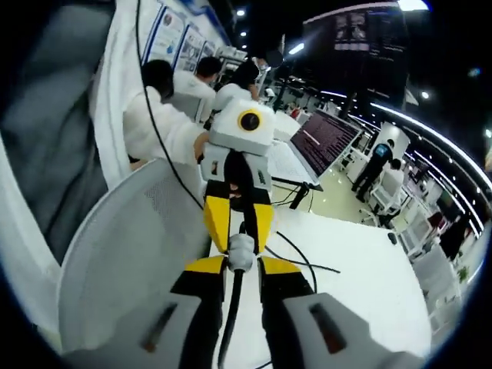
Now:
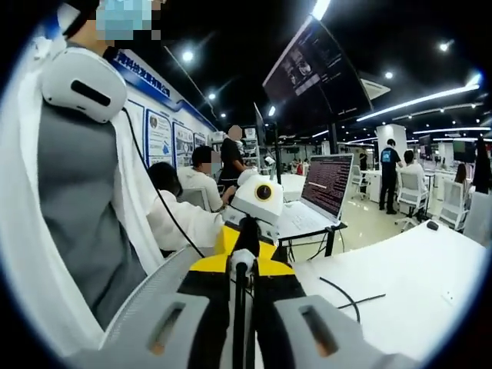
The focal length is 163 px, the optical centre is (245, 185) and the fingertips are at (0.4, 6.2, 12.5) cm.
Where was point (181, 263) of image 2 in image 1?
[149, 177]
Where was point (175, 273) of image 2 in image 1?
[141, 188]
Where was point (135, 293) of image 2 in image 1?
[93, 212]
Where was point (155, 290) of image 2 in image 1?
[115, 209]
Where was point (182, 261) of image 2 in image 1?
[151, 175]
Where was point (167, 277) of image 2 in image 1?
[131, 192]
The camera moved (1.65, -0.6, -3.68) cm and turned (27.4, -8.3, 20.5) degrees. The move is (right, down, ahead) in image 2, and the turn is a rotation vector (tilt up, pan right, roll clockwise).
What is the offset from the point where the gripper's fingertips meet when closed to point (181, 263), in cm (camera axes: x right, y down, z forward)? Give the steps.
Match in image 1: (149, 177)
Lens distortion: too large to triangulate
Depth by eye ≈ 24.2 cm
Right of the camera ≈ -11.1 cm
Down from the camera ≈ 13.4 cm
From the fingertips = (right, down, depth) - fingertips = (-11.1, 13.4, 24.2) - (0.4, 6.2, 12.5) = (-11.5, 7.2, 11.7) cm
Would the fingertips close on that exact spot? no
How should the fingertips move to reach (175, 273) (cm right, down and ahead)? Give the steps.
Match in image 1: (141, 188)
Lens distortion: too large to triangulate
Depth by eye ≈ 21.9 cm
Right of the camera ≈ -11.4 cm
Down from the camera ≈ 14.3 cm
From the fingertips = (right, down, depth) - fingertips = (-11.4, 14.3, 21.9) - (0.4, 6.2, 12.5) = (-11.8, 8.1, 9.4) cm
Would the fingertips close on that exact spot? no
